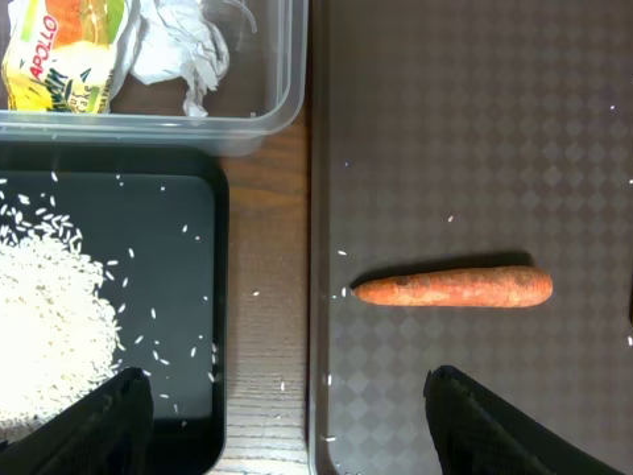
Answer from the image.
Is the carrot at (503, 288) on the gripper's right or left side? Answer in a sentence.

From the hand's current position, the carrot at (503, 288) is to the right.

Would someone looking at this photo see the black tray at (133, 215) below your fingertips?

No.

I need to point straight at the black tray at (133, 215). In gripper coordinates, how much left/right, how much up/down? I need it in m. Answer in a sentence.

The sideways and vertical offset from the gripper's axis to the black tray at (133, 215) is 0.096m to the left and 0.034m down.

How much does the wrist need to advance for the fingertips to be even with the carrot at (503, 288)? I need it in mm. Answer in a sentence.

To be level with the carrot at (503, 288), the gripper must still advance 159mm.

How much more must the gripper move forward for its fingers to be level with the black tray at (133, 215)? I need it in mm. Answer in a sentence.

The approach depth from the fingertips to the black tray at (133, 215) is about 178mm.

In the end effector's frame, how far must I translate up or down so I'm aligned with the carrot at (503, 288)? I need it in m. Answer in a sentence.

In the gripper frame, the vertical correction needed to align with the carrot at (503, 288) is 0.075m down.

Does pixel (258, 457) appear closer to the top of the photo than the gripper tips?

No.

